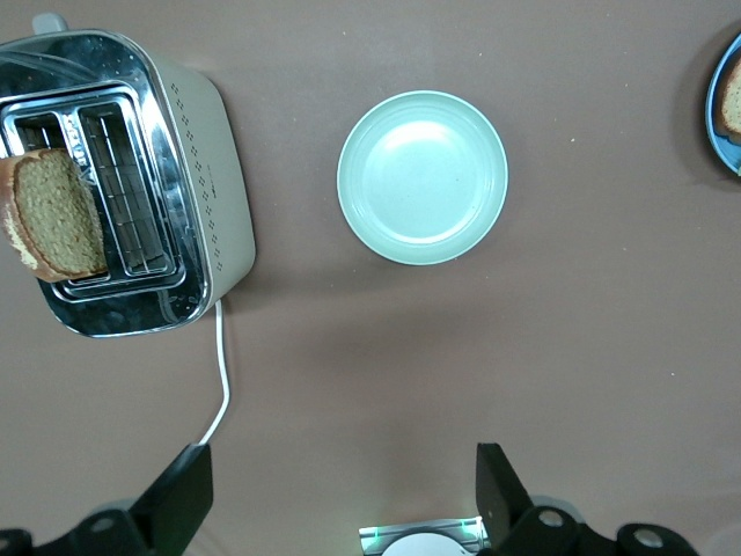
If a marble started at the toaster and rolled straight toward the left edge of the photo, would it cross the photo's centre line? no
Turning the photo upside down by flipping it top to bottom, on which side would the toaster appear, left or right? left
